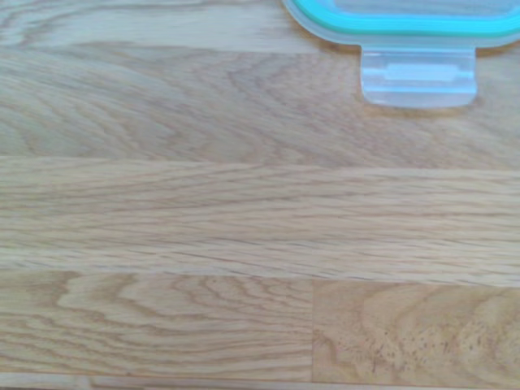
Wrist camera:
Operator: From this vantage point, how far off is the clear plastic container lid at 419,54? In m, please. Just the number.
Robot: 0.214
